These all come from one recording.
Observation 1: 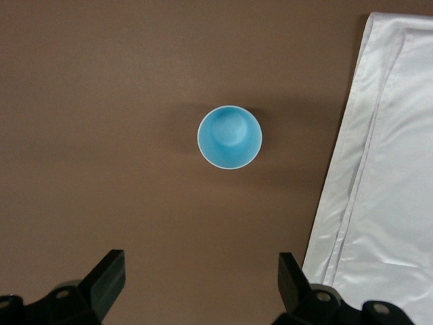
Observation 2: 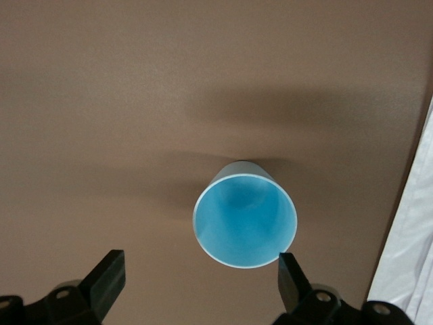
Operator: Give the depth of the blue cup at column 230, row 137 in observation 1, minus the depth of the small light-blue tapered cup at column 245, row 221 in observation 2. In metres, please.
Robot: 0.129
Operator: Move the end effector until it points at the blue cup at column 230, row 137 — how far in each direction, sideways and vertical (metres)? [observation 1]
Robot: 0.027 to the right; 0.084 up
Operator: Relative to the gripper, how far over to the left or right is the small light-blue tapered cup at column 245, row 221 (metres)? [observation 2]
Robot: 0.037 to the right
